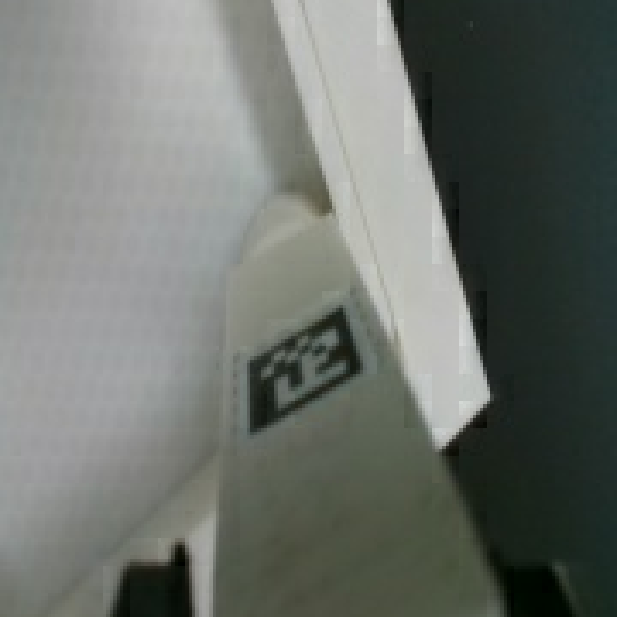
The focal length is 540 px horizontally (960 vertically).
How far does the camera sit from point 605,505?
217 millimetres

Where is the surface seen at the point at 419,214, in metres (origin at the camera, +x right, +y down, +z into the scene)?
(0.033, -0.016, 0.159)

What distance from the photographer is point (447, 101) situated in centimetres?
18.4

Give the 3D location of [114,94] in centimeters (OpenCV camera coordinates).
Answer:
(-6.1, -3.8, 17.0)

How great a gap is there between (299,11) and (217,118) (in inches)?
1.57

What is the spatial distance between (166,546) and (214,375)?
0.036 metres

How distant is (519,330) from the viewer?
0.658ft

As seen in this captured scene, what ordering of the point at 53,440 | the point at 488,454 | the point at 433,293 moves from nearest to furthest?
the point at 433,293
the point at 53,440
the point at 488,454

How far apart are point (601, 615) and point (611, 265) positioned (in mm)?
84

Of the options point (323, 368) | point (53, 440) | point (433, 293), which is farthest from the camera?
point (53, 440)

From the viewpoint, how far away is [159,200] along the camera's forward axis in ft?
0.578

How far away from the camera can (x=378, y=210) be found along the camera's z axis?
0.518 ft

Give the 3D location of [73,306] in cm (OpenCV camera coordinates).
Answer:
(-7.8, 0.0, 17.9)

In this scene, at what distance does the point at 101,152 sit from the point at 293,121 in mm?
61

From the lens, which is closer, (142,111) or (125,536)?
(142,111)

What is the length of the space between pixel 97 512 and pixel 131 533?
0.49 inches

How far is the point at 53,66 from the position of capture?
0.546 ft

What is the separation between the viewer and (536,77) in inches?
7.30

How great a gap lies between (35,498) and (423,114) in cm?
15.3

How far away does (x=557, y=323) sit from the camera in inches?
7.93

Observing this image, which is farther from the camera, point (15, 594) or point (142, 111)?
point (15, 594)

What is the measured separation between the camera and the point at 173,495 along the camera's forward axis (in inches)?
7.52
